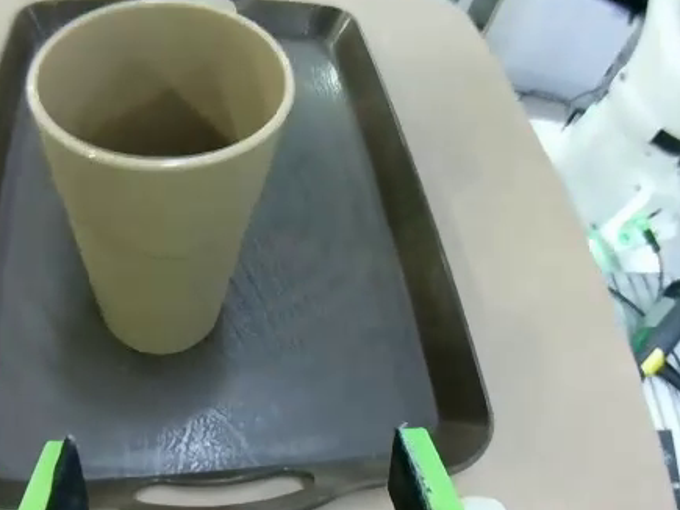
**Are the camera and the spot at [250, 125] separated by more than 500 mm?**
No.

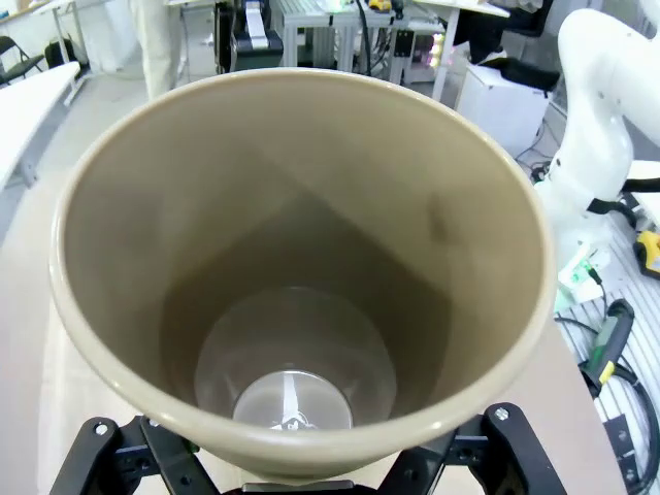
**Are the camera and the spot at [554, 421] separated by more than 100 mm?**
Yes.

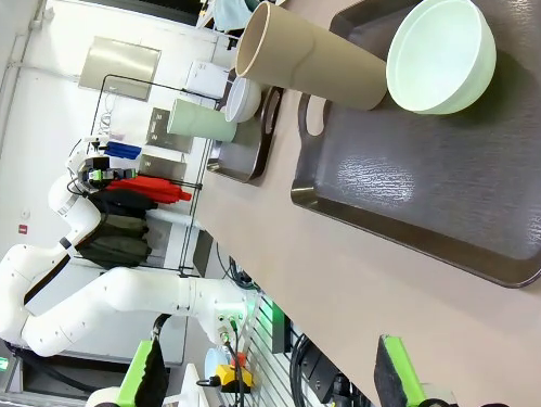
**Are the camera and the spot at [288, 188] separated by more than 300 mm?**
Yes.

